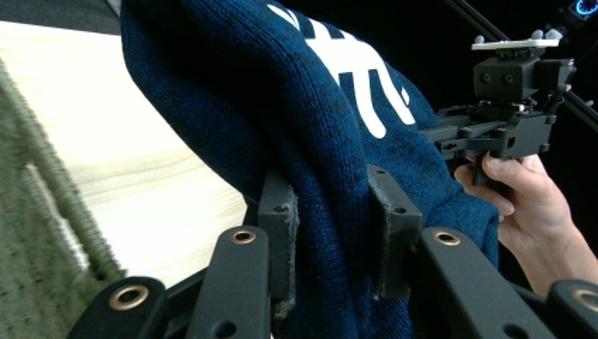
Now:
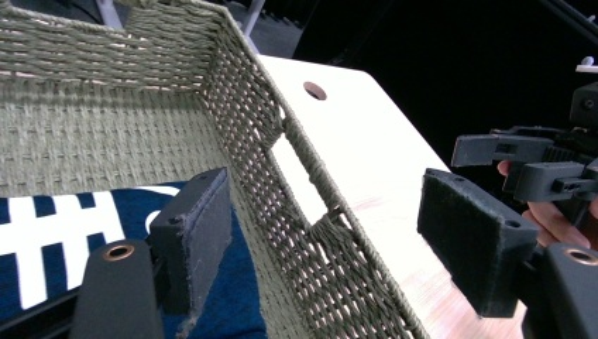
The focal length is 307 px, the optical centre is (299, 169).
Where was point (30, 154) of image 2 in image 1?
out of view
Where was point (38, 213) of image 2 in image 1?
out of view
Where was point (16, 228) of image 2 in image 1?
out of view
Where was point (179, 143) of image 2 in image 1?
out of view
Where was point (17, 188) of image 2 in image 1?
out of view
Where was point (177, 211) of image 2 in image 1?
on the gripper
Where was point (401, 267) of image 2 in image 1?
hidden
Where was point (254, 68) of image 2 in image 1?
out of view
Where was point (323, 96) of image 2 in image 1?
hidden
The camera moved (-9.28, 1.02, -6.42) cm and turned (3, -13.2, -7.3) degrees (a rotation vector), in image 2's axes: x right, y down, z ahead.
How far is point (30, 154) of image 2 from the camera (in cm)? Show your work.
Same point in image 1: out of view, so can't triangulate
Depth ≈ 24.3 cm
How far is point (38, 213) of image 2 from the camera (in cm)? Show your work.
Same point in image 1: out of view, so can't triangulate
Depth ≈ 16.9 cm
